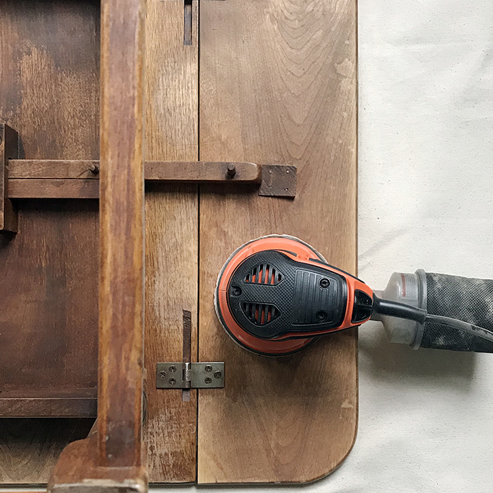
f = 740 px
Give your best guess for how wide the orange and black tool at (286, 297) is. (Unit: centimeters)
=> 11.7 cm.
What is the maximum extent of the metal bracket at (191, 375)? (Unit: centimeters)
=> 7.1 cm.
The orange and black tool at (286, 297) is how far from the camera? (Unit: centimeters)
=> 72.2 cm.
